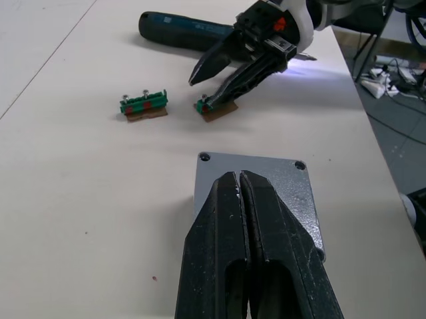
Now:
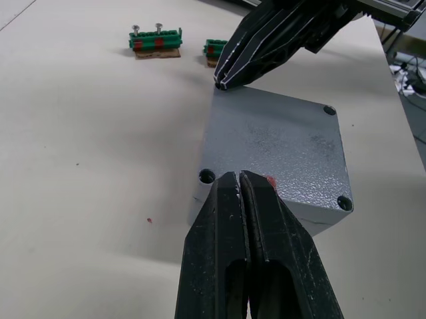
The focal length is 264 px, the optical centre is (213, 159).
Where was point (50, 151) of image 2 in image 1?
[61, 223]
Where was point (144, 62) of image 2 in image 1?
[135, 124]
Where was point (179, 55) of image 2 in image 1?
[166, 113]
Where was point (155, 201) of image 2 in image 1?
[157, 258]
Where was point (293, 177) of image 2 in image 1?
hidden
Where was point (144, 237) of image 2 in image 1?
[151, 294]
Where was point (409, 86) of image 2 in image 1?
[393, 87]
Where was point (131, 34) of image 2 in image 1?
[121, 102]
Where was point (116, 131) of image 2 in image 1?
[116, 196]
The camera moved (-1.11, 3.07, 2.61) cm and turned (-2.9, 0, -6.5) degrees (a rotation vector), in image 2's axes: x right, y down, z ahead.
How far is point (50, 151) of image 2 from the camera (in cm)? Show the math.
Match in image 1: (61, 223)
Lens distortion: small
With the camera's turn undone = (61, 223) rotated by (2.9, 0, 6.5) degrees = (57, 192)
Disparity in y = 192 − 151 = 41 px
Pixels from centre = 192 − 159 = 33 px
Depth = (focal length × move down − pixels from centre × move ahead) ÷ disparity = (264 × 3.07 − 33 × 2.61) ÷ 41 = (810.48 − 86.13) ÷ 41 = 724.35 ÷ 41 = 17.7 cm
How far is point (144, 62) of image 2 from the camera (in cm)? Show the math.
Match in image 1: (135, 124)
Lens distortion: small
With the camera's turn undone = (135, 124) rotated by (2.9, 0, 6.5) degrees = (140, 102)
Disparity in y = 102 − 62 = 40 px
Pixels from centre = 102 − 159 = -57 px
Depth = (focal length × move down − pixels from centre × move ahead) ÷ disparity = (264 × 3.07 − (-57) × 2.61) ÷ 40 = (810.48 − (-148.77)) ÷ 40 = 959.25 ÷ 40 = 24.0 cm
